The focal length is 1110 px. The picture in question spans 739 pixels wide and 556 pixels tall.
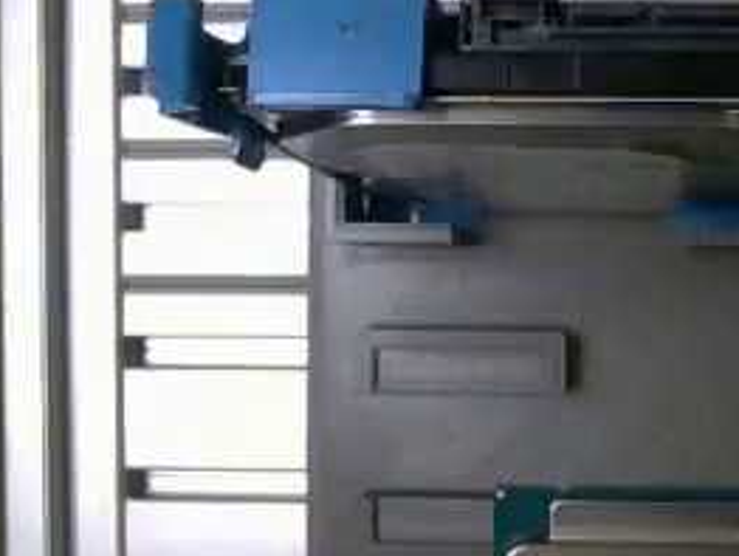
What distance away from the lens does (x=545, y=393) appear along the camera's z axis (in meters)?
0.305

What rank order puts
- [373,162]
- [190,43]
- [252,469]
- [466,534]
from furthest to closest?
[252,469]
[466,534]
[373,162]
[190,43]

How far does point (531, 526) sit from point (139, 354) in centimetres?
22.4

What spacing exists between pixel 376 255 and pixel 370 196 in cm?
3.0

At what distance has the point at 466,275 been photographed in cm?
31.7

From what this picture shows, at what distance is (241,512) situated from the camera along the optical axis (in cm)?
34.2

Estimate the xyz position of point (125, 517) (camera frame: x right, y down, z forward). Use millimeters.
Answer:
(-72, 73, 351)

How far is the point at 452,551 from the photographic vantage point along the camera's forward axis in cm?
31.4

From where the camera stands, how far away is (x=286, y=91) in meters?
0.168

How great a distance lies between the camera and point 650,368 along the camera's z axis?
30.7 cm

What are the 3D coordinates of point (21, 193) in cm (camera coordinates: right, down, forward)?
(-10.2, -2.5, 35.3)

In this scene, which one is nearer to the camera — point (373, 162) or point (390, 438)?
point (373, 162)

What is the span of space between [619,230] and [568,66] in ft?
0.491

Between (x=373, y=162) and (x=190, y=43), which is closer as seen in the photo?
(x=190, y=43)

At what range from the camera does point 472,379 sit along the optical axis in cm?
30.7

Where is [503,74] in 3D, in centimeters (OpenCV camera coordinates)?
(2.0, -3.1, 16.8)

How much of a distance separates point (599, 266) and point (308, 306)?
0.278 ft

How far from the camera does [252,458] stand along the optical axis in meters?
0.341

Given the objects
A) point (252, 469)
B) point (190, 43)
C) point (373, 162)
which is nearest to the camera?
point (190, 43)

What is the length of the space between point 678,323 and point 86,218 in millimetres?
179

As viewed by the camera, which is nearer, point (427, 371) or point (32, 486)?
point (427, 371)

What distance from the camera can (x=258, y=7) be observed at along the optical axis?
17.1cm
